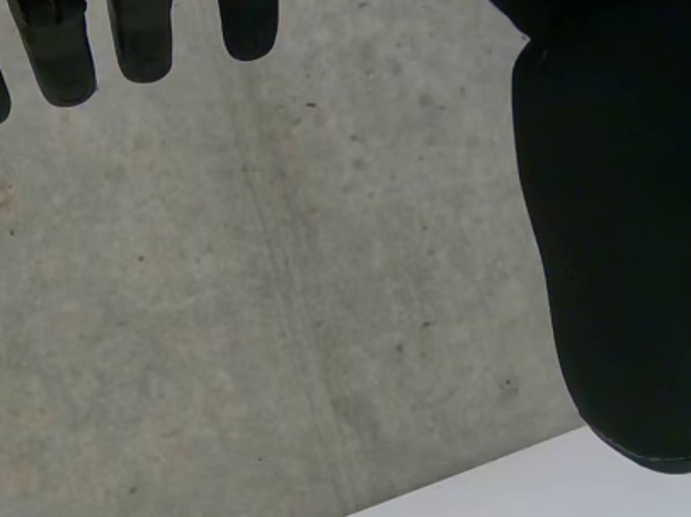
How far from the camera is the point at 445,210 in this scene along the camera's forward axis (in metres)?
0.752

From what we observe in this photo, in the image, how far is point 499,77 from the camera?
2.579ft

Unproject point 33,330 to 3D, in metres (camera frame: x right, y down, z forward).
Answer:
(-0.299, 0.069, 0.609)

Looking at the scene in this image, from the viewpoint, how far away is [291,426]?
0.680 m

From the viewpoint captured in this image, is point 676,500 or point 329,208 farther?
point 329,208

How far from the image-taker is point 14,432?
0.595 metres

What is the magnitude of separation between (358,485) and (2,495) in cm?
35.6

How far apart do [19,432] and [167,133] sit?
1.070 ft

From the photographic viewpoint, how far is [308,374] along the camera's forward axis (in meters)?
0.689

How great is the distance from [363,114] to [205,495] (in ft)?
1.411

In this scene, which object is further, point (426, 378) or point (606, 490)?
point (426, 378)

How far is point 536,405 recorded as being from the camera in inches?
30.31

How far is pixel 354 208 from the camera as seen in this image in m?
0.720

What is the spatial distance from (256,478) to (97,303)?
0.239 metres

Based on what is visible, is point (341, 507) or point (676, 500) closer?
point (676, 500)

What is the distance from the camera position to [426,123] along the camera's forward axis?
752 millimetres

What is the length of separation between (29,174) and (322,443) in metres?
0.397

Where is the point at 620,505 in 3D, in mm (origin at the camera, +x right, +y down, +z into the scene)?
(236, 214, 584)

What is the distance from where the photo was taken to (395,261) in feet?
2.392

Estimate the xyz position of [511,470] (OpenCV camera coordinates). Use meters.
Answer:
(0.173, 0.223, 0.705)

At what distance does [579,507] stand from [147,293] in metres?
0.446
